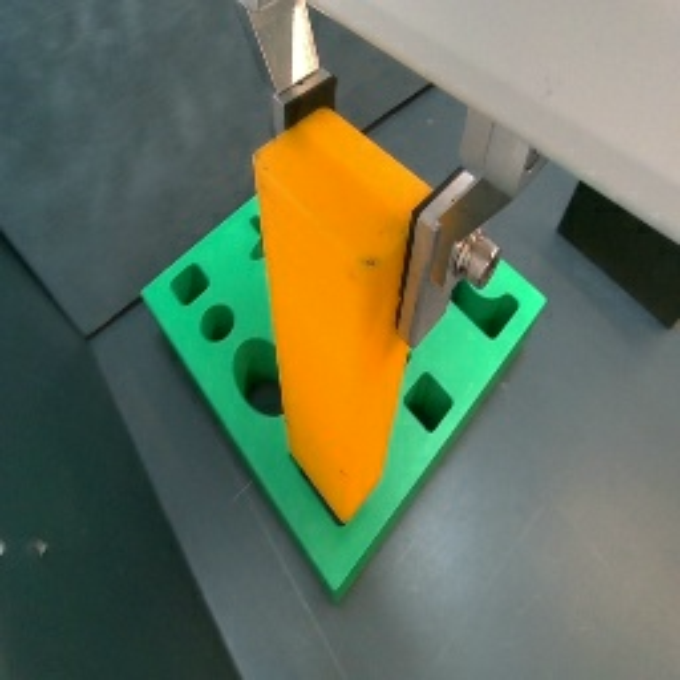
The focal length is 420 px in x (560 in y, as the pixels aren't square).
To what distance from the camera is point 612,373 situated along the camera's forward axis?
351 millimetres

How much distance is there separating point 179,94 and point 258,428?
0.839 feet

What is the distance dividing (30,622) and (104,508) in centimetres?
8.8

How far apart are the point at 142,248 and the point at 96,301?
0.176 feet

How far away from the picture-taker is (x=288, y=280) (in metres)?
0.148

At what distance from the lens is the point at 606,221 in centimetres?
37.3

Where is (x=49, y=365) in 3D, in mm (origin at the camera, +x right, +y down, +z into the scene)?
(-203, 12, 296)

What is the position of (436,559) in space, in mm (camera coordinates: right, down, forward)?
(75, 115, 295)

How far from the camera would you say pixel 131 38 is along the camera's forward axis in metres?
0.358

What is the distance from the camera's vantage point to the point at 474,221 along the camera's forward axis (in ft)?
0.355

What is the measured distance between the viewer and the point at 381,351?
0.148 meters

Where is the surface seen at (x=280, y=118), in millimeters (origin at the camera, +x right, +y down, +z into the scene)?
(-17, -55, 135)

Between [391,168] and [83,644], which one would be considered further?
[83,644]

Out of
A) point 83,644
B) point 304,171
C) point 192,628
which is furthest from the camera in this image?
point 192,628

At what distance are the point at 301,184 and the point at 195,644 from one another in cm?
22.8

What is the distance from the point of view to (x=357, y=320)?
12.9 centimetres

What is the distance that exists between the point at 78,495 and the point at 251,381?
0.453 feet

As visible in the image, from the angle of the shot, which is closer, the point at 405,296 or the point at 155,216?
the point at 405,296

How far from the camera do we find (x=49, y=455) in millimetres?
240

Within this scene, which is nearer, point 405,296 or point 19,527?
point 405,296

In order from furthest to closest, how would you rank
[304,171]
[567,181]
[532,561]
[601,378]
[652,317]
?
[567,181] > [652,317] > [601,378] > [532,561] > [304,171]

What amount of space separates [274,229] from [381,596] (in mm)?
224

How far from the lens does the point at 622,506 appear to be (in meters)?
0.307
